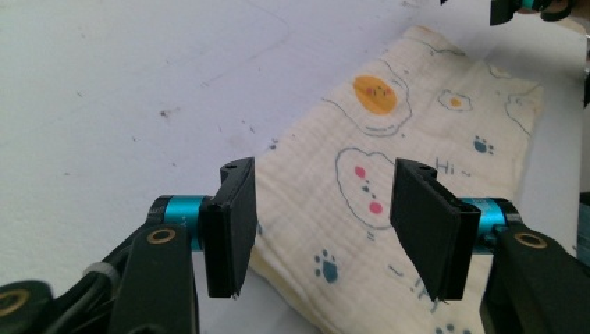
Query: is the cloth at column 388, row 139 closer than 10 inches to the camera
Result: yes
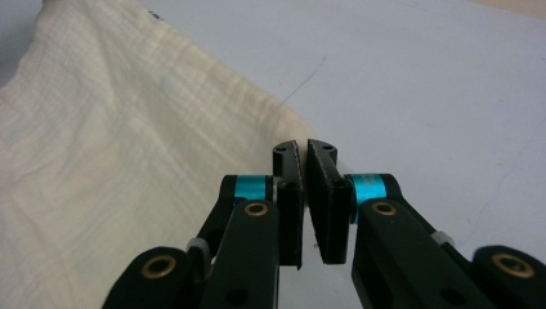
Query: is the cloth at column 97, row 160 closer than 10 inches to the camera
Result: yes
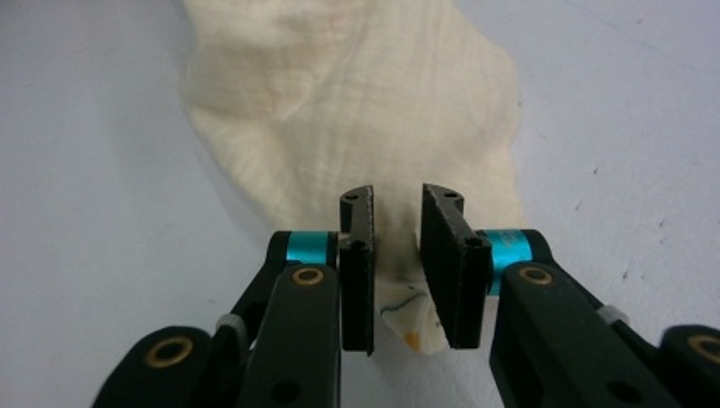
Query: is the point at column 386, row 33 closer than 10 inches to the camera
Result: yes
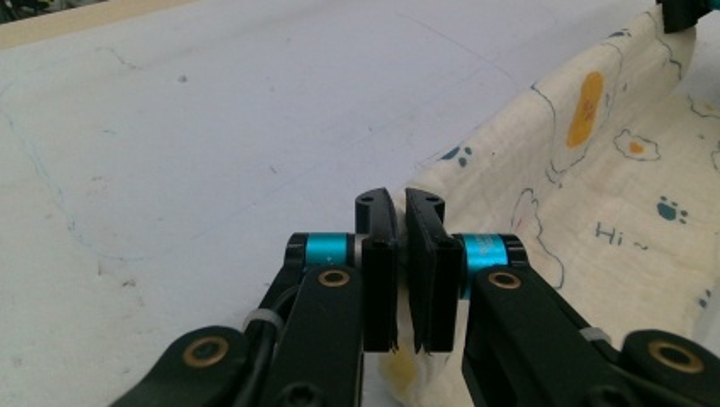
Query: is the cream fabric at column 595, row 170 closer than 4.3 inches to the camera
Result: no
